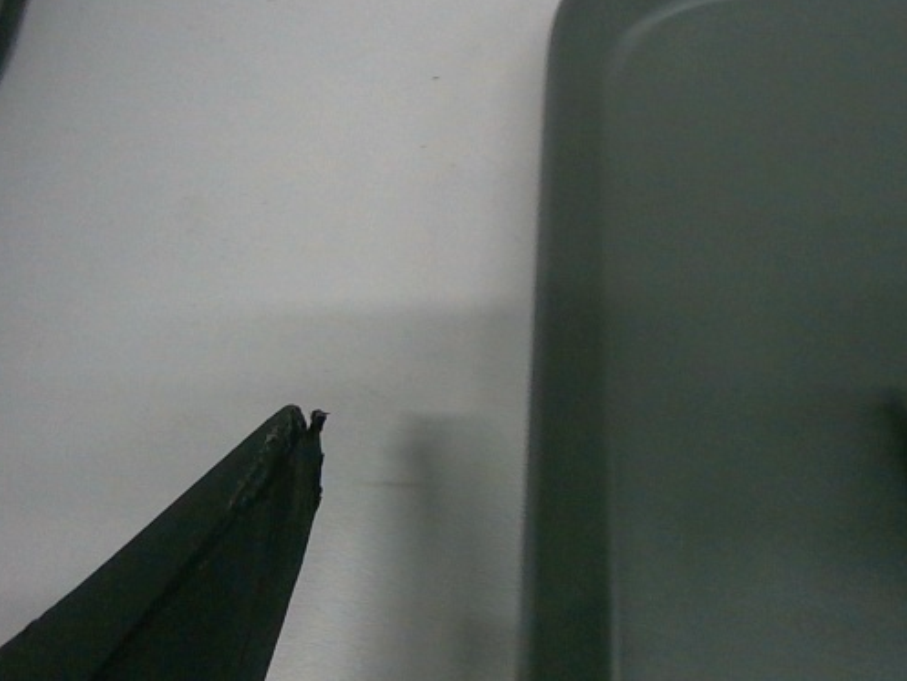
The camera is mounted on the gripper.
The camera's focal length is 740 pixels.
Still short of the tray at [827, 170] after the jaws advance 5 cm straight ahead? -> No
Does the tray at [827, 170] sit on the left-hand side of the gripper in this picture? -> No
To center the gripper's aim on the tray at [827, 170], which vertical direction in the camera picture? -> Up
